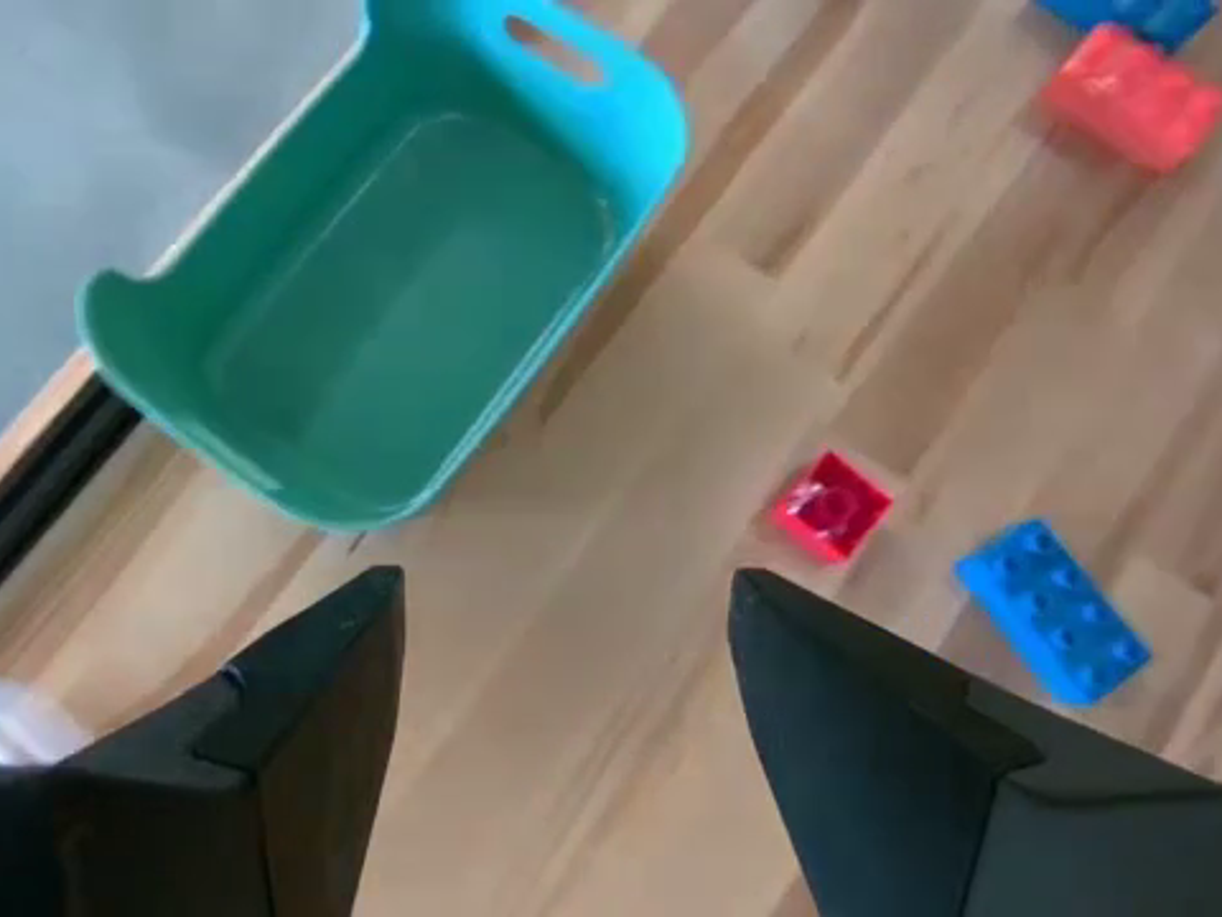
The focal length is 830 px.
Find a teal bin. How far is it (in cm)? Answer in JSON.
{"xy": [344, 327], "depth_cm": 35.1}
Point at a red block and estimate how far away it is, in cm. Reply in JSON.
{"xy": [1121, 92], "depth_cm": 34.9}
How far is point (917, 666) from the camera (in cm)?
7.7
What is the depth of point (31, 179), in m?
1.28
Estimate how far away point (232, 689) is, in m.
0.07
